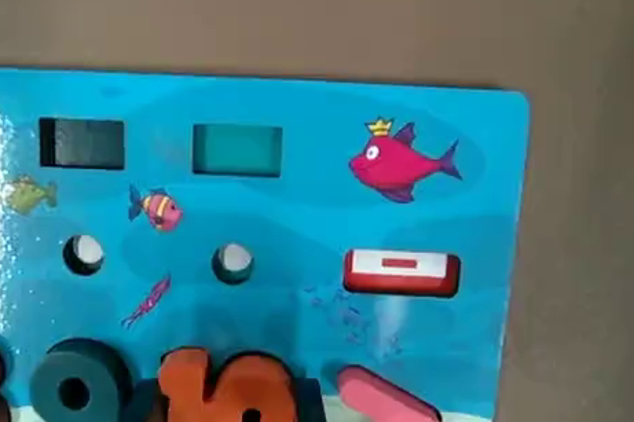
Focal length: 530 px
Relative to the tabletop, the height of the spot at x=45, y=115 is 0.000 m.
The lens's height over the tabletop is 0.156 m.
